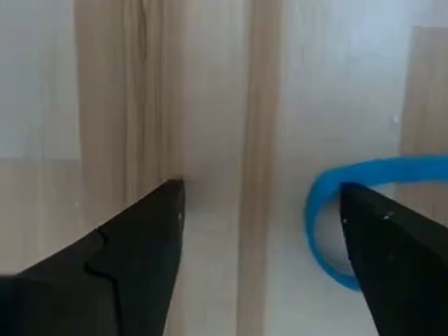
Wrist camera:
- left/right + up/down from the gripper axis to the thin blue oval clip
[millimeters] A rough figure will do.
- Right by 49 millimetres, up by 8 millimetres
